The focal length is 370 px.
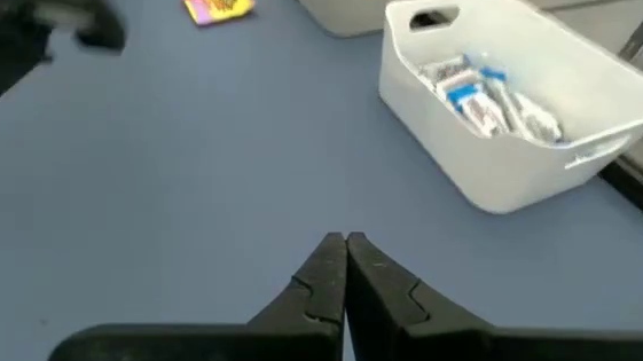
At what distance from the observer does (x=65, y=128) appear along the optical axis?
0.308 meters

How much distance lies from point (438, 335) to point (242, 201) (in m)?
0.238

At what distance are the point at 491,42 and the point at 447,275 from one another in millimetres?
254

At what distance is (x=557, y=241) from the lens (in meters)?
0.272

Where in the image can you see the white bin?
(515, 100)

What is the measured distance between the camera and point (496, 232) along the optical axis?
27.3 cm

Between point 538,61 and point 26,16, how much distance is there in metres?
0.382

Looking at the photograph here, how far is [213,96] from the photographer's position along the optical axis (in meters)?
0.351

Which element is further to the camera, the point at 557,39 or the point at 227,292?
the point at 557,39

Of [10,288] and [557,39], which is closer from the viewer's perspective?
[10,288]

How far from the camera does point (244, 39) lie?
0.421 metres

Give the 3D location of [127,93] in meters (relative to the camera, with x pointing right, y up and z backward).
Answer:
(-0.183, 0.082, -0.345)

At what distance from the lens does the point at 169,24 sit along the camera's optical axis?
17.01 inches

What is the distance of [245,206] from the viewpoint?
10.68 inches

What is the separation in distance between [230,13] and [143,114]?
19.3cm

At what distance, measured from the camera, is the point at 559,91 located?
0.330 m

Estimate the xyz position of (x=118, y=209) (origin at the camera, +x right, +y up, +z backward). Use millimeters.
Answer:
(-145, -21, -260)
